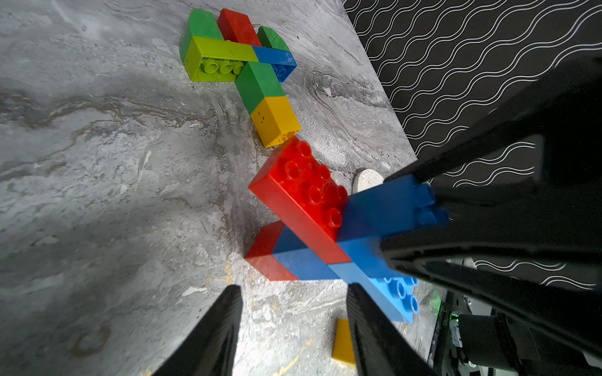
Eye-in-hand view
For the log: distance between the point at (107, 213) and the point at (287, 199) (cm)?
Around 11.4 cm.
In this picture, how far from the camera is the point at (107, 213) (cm)?
Somewhere near 12.8 cm.
Is it the case that the point at (441, 84) lies farther from the camera than the point at (287, 199)? (Y/N)
Y
